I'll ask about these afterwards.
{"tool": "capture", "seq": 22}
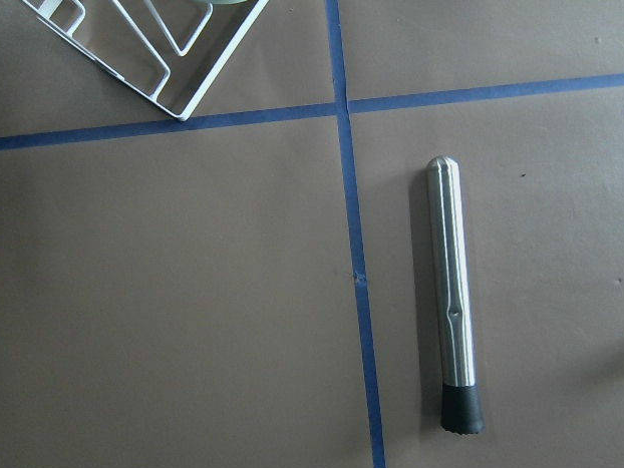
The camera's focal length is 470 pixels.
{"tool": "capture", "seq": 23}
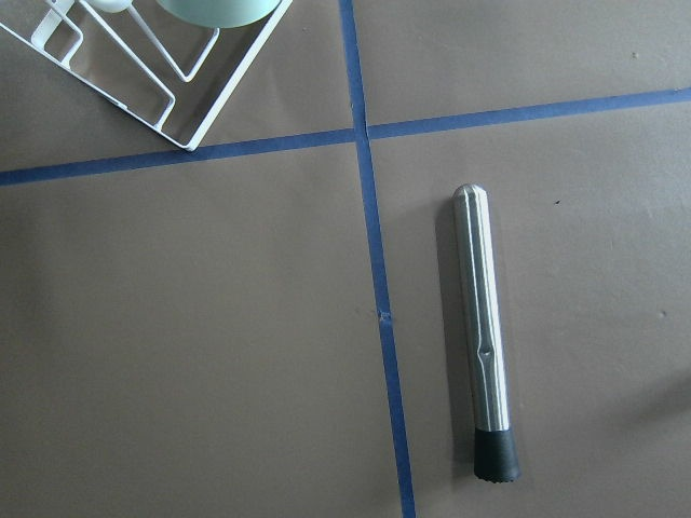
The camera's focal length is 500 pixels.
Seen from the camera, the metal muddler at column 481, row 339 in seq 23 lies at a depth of 35 cm.
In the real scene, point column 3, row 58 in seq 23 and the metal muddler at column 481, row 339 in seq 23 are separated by 39 cm, point to point.
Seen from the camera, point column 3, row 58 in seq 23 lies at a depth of 35 cm.
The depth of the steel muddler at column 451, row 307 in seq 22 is 35 cm.
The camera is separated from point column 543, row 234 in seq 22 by 37 cm.
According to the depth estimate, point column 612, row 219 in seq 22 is 37 cm from the camera.
